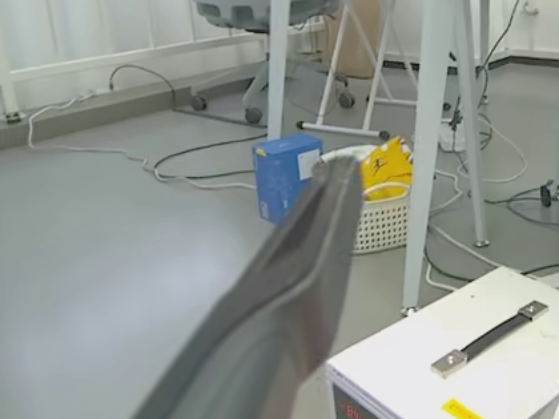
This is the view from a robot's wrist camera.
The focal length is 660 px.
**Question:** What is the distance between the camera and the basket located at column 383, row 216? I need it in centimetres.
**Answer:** 144.6 centimetres

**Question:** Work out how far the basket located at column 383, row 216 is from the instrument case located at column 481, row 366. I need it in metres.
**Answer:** 0.685 metres

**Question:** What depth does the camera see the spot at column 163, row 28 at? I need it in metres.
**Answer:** 3.056 metres

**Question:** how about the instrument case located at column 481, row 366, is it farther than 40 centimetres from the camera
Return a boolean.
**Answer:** true

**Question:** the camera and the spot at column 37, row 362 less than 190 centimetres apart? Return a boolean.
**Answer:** true

